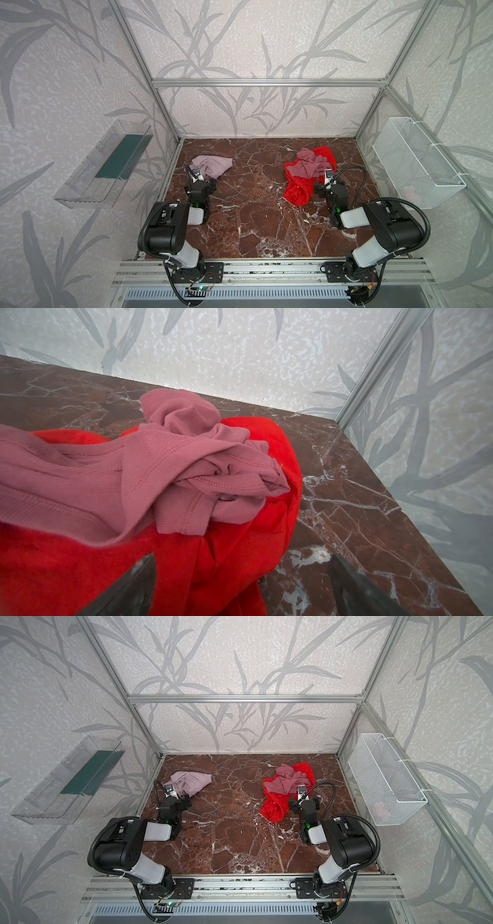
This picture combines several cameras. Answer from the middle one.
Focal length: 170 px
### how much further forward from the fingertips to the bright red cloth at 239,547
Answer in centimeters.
4.5

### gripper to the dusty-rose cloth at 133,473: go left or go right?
left

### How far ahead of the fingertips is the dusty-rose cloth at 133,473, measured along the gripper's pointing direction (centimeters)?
4.6

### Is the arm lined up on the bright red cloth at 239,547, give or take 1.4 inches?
no

